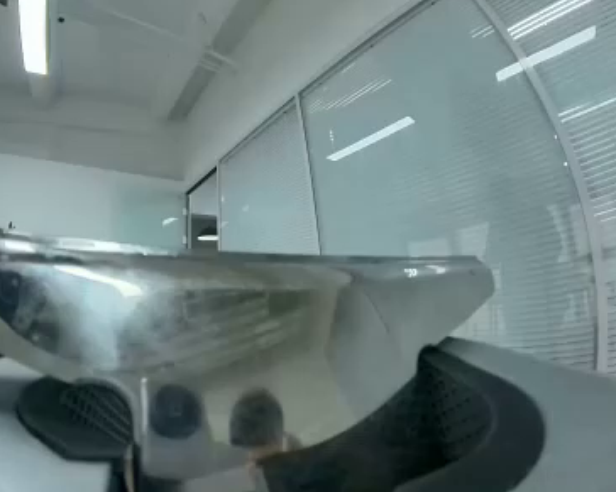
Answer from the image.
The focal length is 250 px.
**Question:** Are the camera and the spot at pixel (58,31) more than 0.6 meters apart?
**Answer:** Yes.

**Question:** For this image, determine the depth of the spot at pixel (119,39).
**Answer:** 1.57 meters.

**Question:** At what distance from the camera does the spot at pixel (183,208) appear?
**Answer:** 2.84 meters.

**Question:** What's the straight distance from the spot at pixel (466,181) over to the spot at pixel (183,208)?
**Answer:** 2.88 meters.

**Question:** Camera-to-spot at pixel (291,234) range?
**Answer:** 1.51 meters.

**Question:** If I'm looking through this camera, how far away is the spot at pixel (144,125)?
**Answer:** 2.68 meters.

**Question:** What is the direct line distance between the spot at pixel (61,176) and the spot at pixel (144,125)?
**Answer:** 1.29 meters.

